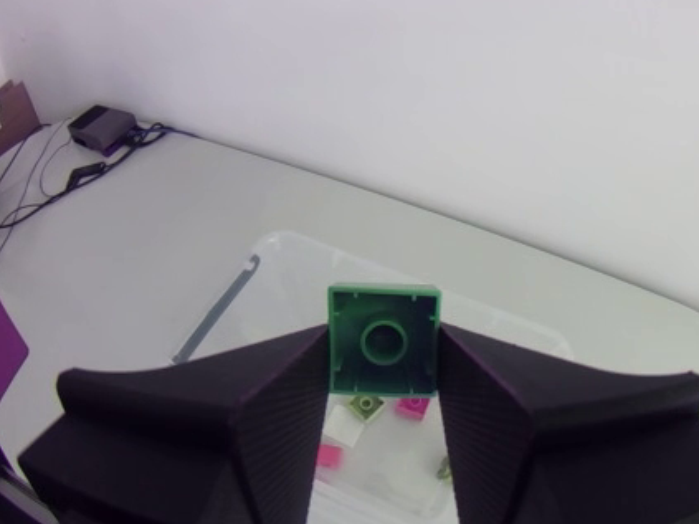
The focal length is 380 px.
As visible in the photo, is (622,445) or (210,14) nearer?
(622,445)

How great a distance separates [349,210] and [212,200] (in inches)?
9.81

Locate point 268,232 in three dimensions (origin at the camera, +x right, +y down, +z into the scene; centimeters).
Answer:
(-12.9, -4.6, 58.5)

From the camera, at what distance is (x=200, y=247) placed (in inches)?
22.38

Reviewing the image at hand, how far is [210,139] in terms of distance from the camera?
762 millimetres

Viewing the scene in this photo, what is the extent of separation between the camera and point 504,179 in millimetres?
499

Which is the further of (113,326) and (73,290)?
(73,290)

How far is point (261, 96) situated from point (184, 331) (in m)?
0.412

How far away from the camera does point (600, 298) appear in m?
0.477

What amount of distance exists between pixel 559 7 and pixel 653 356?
1.606 feet

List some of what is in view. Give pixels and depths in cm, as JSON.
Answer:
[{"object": "green brick", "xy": [385, 339], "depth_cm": 10.7}]

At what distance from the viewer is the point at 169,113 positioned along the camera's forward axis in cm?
77.2

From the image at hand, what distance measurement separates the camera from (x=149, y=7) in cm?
55.8

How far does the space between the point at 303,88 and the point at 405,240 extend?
0.293 metres

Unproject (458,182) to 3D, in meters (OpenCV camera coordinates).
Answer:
(0.165, -0.120, 0.545)

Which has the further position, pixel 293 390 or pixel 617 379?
pixel 293 390

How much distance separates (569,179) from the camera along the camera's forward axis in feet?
1.452

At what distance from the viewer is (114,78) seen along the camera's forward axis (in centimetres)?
78.8
